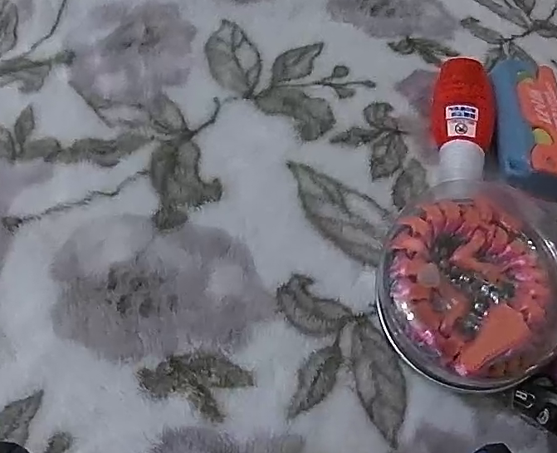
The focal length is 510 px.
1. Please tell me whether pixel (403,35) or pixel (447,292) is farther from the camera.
pixel (403,35)
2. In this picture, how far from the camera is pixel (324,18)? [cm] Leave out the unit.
24.6
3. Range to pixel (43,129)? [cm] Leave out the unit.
20.0
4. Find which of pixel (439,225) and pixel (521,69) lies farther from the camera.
pixel (521,69)
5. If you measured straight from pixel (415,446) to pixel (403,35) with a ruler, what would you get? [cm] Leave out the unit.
19.7
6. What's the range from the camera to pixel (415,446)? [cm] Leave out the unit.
15.5
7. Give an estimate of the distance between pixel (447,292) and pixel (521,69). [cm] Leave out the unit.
13.8
